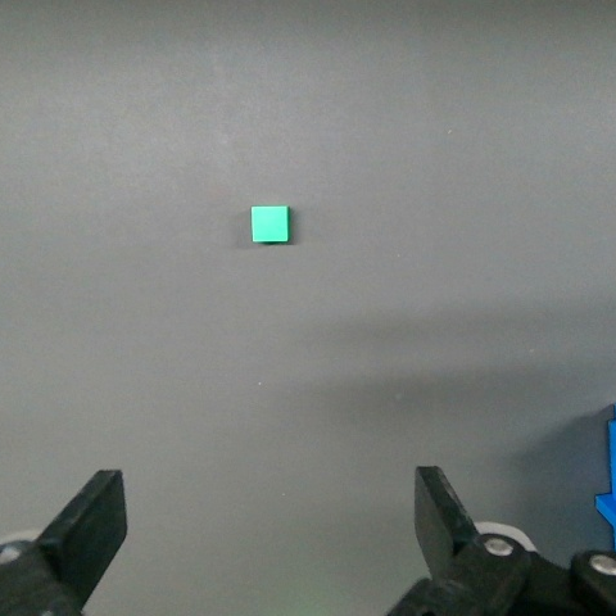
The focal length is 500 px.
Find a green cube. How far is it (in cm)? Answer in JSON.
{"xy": [268, 218], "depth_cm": 51.0}
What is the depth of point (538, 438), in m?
0.574
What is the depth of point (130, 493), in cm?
59.7
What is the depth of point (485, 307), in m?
0.545
